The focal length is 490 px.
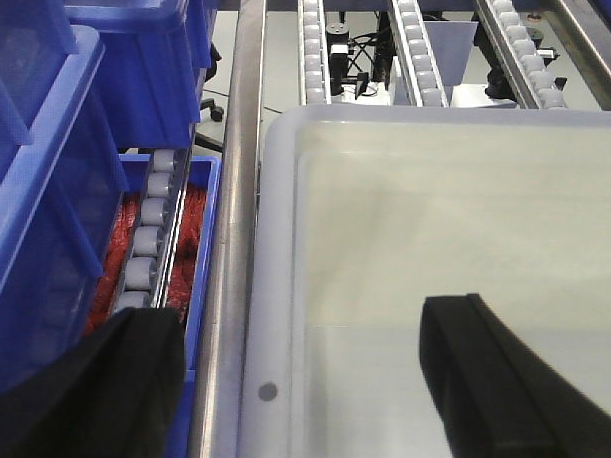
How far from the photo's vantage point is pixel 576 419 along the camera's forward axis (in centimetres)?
7.6

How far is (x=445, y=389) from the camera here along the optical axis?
99 mm

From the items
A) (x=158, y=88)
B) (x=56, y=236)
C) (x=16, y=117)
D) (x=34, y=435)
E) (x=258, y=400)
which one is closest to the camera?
(x=34, y=435)

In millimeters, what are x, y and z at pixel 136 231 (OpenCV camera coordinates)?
(-171, 2, 504)

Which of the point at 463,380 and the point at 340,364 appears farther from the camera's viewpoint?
the point at 340,364

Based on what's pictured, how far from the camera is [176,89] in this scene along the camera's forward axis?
0.512 metres

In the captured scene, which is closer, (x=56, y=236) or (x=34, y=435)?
(x=34, y=435)

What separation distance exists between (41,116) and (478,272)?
318 mm

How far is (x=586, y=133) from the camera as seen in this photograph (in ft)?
0.904

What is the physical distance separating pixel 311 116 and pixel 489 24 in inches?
23.18

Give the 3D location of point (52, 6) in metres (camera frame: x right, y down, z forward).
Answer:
(-0.175, -0.154, 0.338)

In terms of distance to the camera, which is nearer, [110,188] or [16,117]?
[16,117]

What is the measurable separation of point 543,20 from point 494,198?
0.615 metres

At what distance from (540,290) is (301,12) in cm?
54.3

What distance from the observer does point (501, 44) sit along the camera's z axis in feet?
2.273

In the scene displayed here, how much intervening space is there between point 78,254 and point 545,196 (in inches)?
13.61

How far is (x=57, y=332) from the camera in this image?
14.91 inches

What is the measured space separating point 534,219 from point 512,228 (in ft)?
0.046

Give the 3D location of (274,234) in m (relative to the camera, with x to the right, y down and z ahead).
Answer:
(-0.014, 0.002, 0.224)

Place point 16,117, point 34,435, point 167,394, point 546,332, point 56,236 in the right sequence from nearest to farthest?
point 34,435
point 167,394
point 16,117
point 56,236
point 546,332

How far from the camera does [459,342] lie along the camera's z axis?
9.6cm

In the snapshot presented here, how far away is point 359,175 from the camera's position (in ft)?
0.965

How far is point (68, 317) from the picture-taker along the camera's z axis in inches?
15.63
